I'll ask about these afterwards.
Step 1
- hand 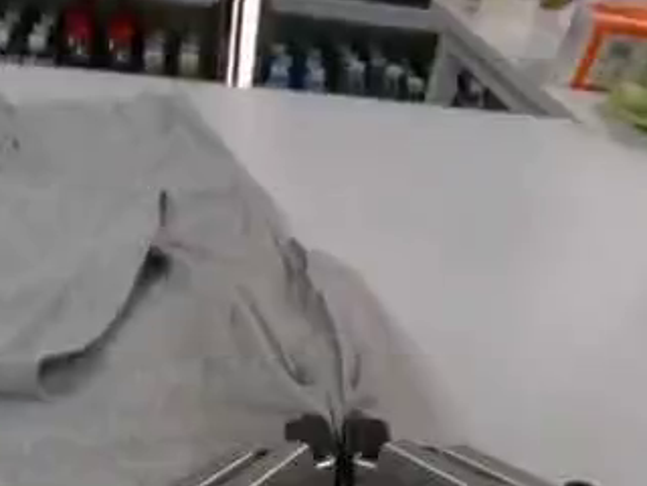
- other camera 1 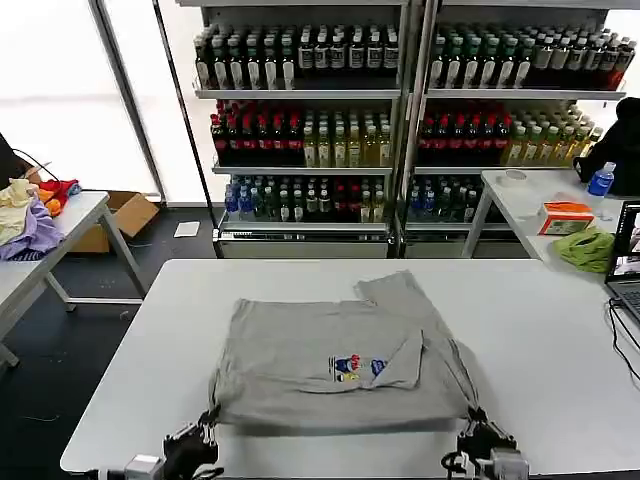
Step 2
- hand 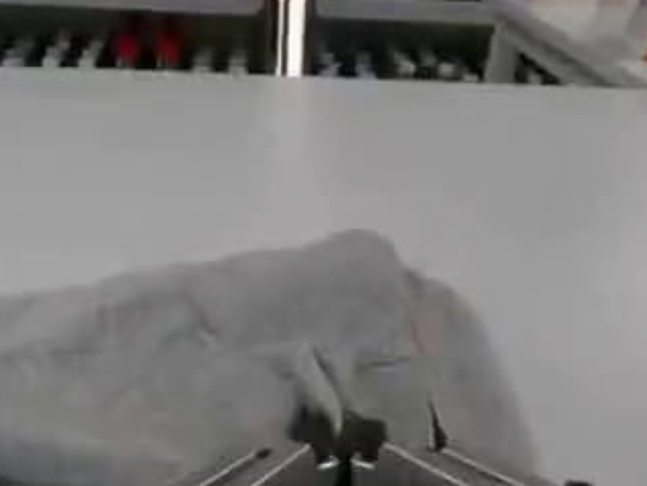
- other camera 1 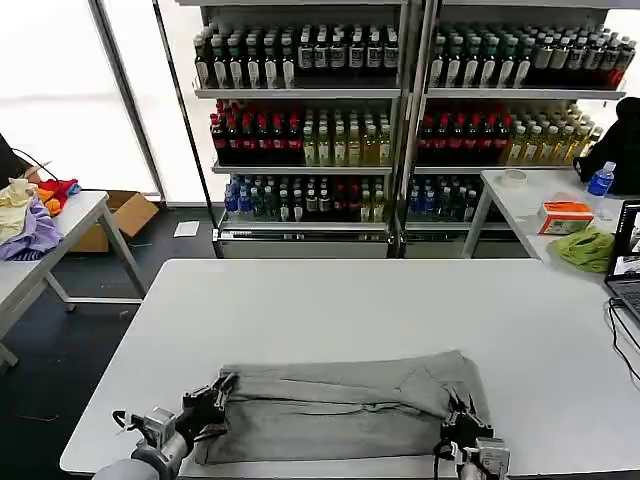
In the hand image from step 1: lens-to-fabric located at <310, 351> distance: 31.7 centimetres
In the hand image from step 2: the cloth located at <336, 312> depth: 26.2 centimetres
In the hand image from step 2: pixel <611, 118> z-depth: 58.0 centimetres
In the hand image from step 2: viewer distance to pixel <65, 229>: 34.9 centimetres
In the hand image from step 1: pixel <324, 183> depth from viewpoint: 50.0 centimetres
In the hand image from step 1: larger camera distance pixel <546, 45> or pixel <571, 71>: pixel <546, 45>
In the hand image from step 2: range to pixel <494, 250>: 36.7 centimetres
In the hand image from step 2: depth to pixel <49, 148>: 43.4 centimetres
